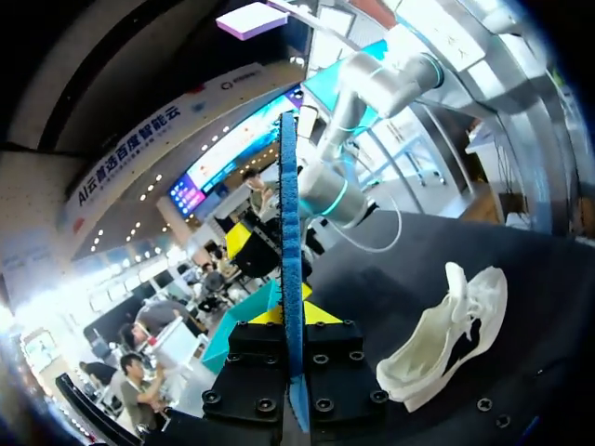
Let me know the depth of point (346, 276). around 73 centimeters
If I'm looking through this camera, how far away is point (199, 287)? around 478 centimeters
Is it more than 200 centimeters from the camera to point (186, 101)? yes
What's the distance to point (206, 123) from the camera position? around 498 centimeters
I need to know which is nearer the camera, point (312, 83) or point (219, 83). point (312, 83)
